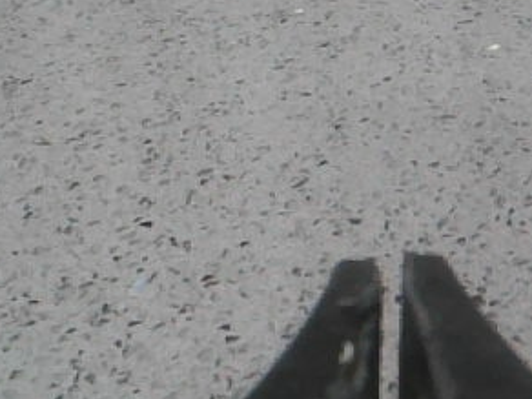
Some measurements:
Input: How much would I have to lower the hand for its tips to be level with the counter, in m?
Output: approximately 0.041 m
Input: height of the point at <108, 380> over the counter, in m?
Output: approximately 0.000 m
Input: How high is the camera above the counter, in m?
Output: approximately 0.135 m
